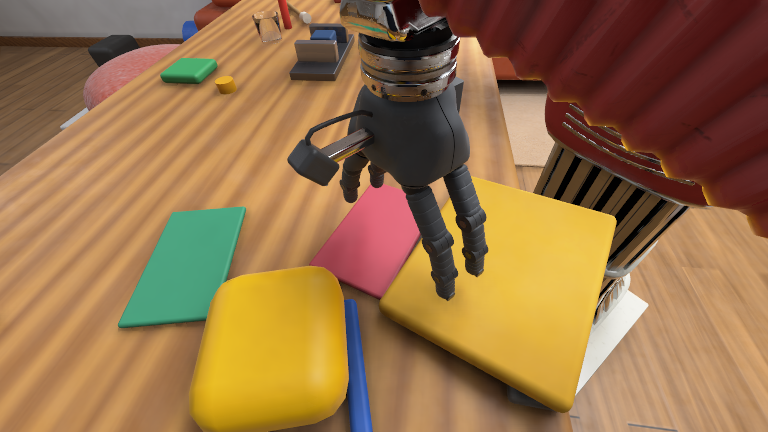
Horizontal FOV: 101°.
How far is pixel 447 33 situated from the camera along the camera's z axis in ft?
0.556

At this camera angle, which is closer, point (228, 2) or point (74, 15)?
point (228, 2)

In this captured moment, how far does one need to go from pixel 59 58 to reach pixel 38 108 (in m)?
0.981

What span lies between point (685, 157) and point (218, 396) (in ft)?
0.948

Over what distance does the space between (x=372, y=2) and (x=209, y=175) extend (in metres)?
0.427

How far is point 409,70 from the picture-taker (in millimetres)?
171

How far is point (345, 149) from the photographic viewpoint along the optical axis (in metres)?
0.198

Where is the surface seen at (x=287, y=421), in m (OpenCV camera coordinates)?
(-0.070, 0.149, 0.230)

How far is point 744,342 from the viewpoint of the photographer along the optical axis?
1.037m

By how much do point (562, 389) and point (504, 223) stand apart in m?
0.170

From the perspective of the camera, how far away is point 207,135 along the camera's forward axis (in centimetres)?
55.8

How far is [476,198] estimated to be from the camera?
24.6 cm

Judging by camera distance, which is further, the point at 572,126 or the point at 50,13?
the point at 50,13

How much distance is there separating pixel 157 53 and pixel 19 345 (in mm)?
1589

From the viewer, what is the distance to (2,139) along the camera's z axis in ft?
6.530

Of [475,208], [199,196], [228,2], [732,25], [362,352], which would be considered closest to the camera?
[732,25]

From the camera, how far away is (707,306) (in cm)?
112.1

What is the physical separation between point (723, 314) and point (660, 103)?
152.2 cm

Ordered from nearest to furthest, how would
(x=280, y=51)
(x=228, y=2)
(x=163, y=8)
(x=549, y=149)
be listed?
1. (x=280, y=51)
2. (x=549, y=149)
3. (x=228, y=2)
4. (x=163, y=8)

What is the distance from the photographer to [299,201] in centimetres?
44.2

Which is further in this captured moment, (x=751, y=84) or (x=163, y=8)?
(x=163, y=8)

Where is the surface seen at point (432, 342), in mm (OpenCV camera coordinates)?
(47, 123, 309)

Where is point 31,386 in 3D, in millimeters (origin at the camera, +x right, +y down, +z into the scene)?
(-329, 159, 295)
